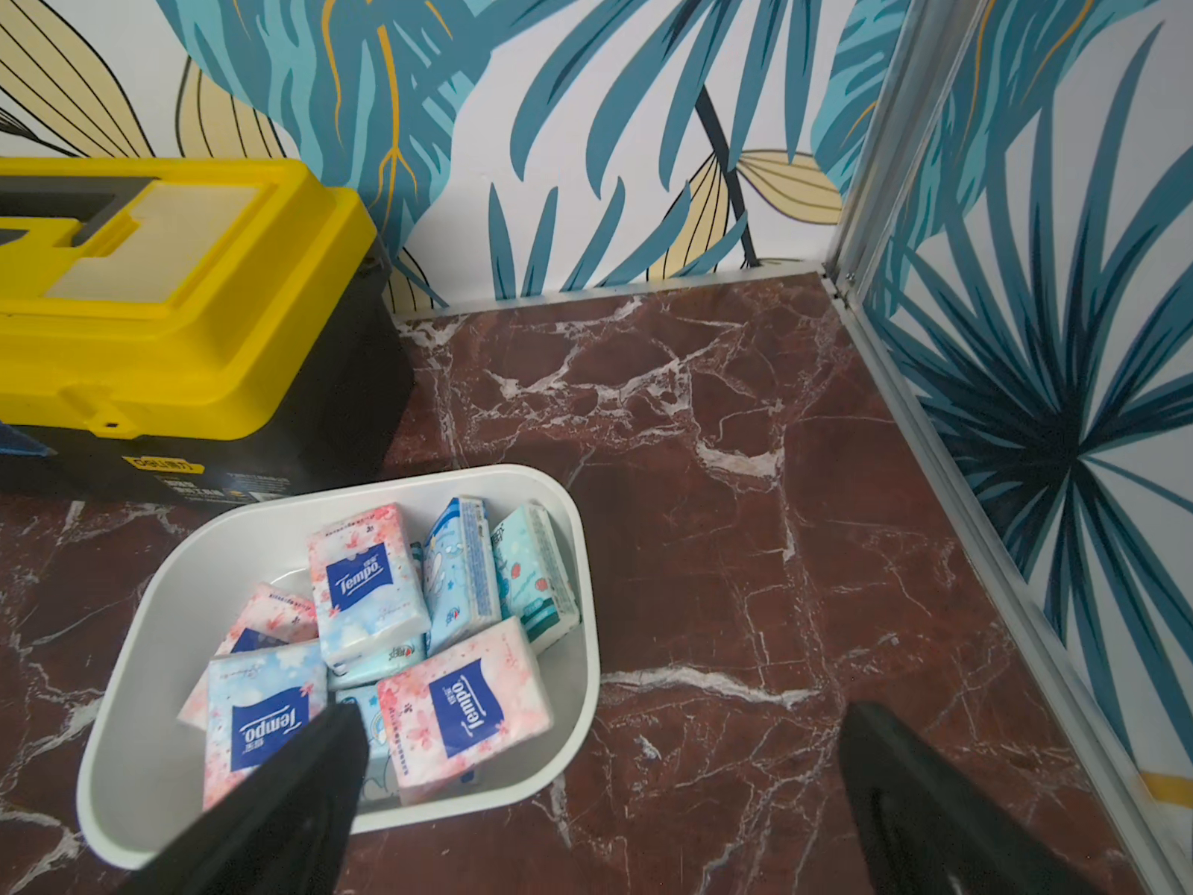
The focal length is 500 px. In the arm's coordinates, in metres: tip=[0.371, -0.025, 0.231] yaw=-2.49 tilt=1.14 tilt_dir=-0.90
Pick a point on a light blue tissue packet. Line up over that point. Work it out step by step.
Light blue tissue packet: pixel (460, 582)
Going straight down, the gripper lands at: (620, 820)
Error right in the image ~ -0.087 m
Error up in the image ~ 0.098 m
Image right, in the arm's axes = (cos(yaw), sin(yaw)) = (cos(-2.49), sin(-2.49)) = (-0.795, -0.606)
Image up, in the arm's axes = (-sin(yaw), cos(yaw)) = (0.606, -0.795)
Move = error right * image right + error up * image up = -0.087 * (-0.795, -0.606) + 0.098 * (0.606, -0.795) = (0.129, -0.025) m
Goal = tip + move = (0.371, -0.025) + (0.129, -0.025) = (0.500, -0.050) m
Distance to move = sqrt(0.129**2 + (-0.025)**2) = 0.131 m
Lined up before the move (within 0.02 m)? 0.131 >= 0.02, so no
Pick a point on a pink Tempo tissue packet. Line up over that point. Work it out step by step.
Pink Tempo tissue packet: pixel (465, 703)
Going straight down, the gripper lands at: (620, 820)
Error right in the image ~ -0.074 m
Error up in the image ~ 0.039 m
Image right, in the arm's axes = (cos(yaw), sin(yaw)) = (cos(-2.49), sin(-2.49)) = (-0.795, -0.606)
Image up, in the arm's axes = (-sin(yaw), cos(yaw)) = (0.606, -0.795)
Move = error right * image right + error up * image up = -0.074 * (-0.795, -0.606) + 0.039 * (0.606, -0.795) = (0.082, 0.014) m
Goal = tip + move = (0.371, -0.025) + (0.082, 0.014) = (0.453, -0.011) m
Distance to move = sqrt(0.082**2 + 0.014**2) = 0.083 m
Lined up before the move (within 0.02 m)? 0.083 >= 0.02, so no
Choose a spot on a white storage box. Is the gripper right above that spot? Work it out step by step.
White storage box: pixel (142, 766)
Going straight down, the gripper lands at: (620, 820)
Error right in the image ~ -0.235 m
Error up in the image ~ 0.015 m
Image right, in the arm's axes = (cos(yaw), sin(yaw)) = (cos(-2.49), sin(-2.49)) = (-0.795, -0.606)
Image up, in the arm's axes = (-sin(yaw), cos(yaw)) = (0.606, -0.795)
Move = error right * image right + error up * image up = -0.235 * (-0.795, -0.606) + 0.015 * (0.606, -0.795) = (0.196, 0.130) m
Goal = tip + move = (0.371, -0.025) + (0.196, 0.130) = (0.567, 0.105) m
Distance to move = sqrt(0.196**2 + 0.130**2) = 0.235 m
Lined up (within 0.02 m)? 0.235 >= 0.02, so no
